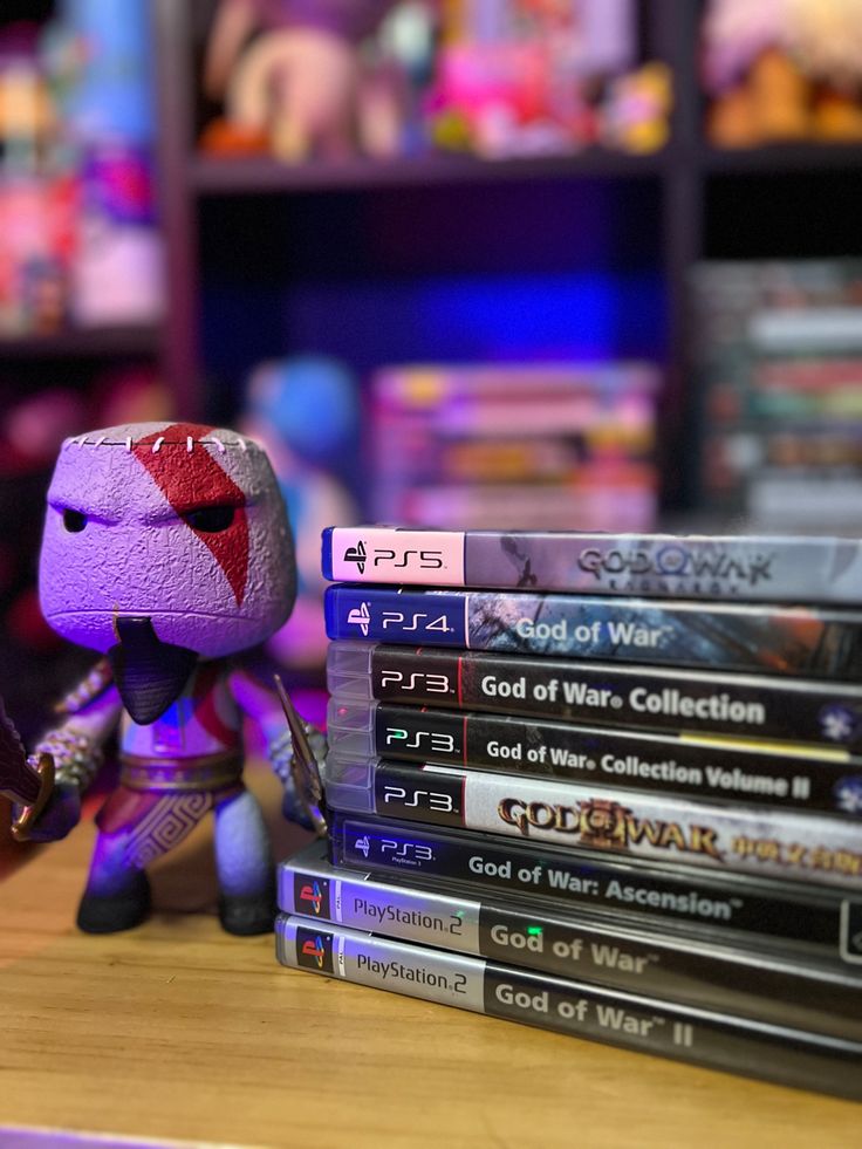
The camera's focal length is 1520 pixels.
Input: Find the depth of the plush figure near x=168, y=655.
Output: Around 429 millimeters.
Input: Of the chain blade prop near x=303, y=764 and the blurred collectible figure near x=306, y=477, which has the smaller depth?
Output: The chain blade prop.
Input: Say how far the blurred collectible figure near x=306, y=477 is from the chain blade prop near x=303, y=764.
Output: Around 420 millimeters.
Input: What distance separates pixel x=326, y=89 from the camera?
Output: Around 750 millimeters.
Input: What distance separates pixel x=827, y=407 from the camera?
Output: Around 709 millimeters.
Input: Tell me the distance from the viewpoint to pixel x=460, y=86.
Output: Around 737 millimeters.
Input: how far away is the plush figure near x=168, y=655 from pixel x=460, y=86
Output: Around 413 millimeters.
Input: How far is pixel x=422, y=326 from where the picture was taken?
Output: Around 885 millimeters.
